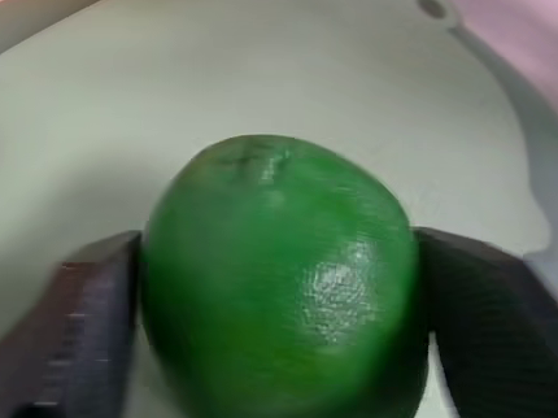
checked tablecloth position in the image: checked tablecloth not found
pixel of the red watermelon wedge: not in the image
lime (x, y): (286, 304)
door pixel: no door in this image
